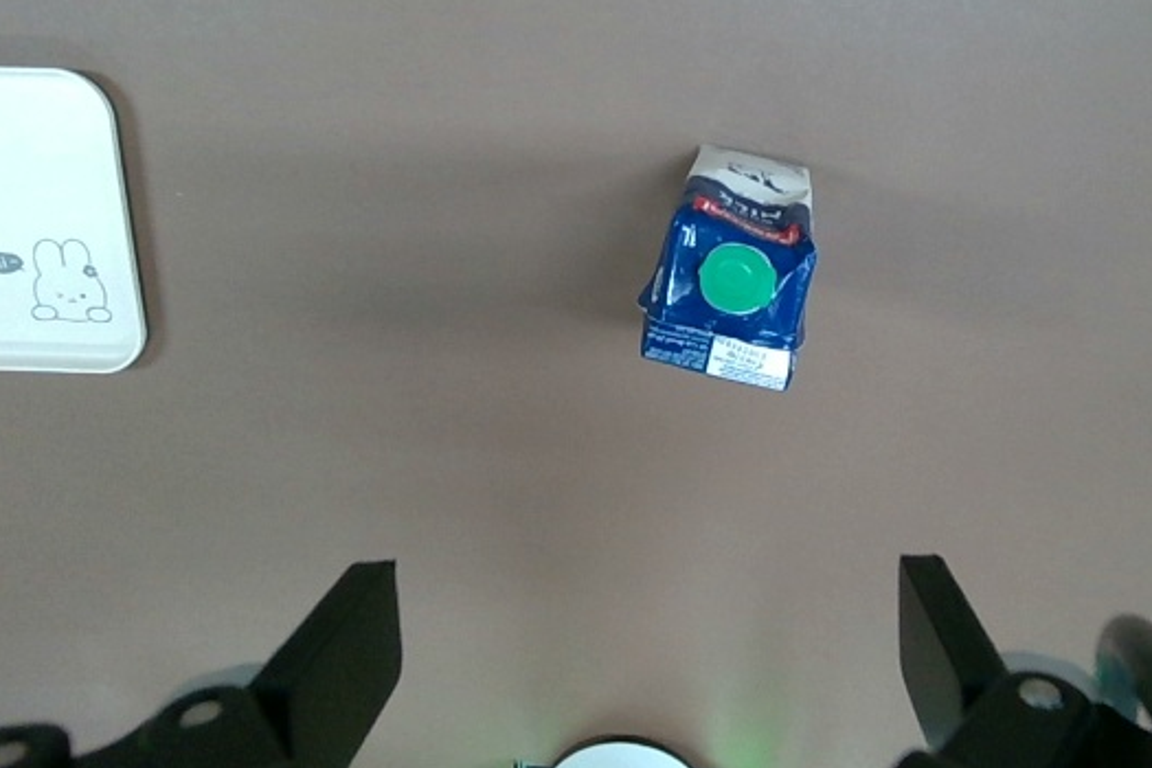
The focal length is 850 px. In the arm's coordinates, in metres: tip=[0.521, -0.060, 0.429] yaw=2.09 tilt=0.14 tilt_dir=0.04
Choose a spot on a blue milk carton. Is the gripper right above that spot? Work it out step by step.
Blue milk carton: pixel (723, 301)
Spot straight below the gripper: (708, 271)
Error right in the image: about 0.006 m
Error up in the image: about -0.013 m
Image right, in the arm's axes = (cos(yaw), sin(yaw)) = (cos(2.09), sin(2.09)) = (-0.496, 0.868)
Image up, in the arm's axes = (-sin(yaw), cos(yaw)) = (-0.868, -0.496)
Move = error right * image right + error up * image up = 0.006 * (-0.496, 0.868) + (-0.013) * (-0.868, -0.496) = (0.008, 0.012) m
Target = tip + move = (0.521, -0.060) + (0.008, 0.012) = (0.529, -0.048) m
Distance to move = sqrt(0.008^2 + 0.012^2) = 0.014 m
Lined up (within 0.02 m)? 0.014 < 0.02, so yes
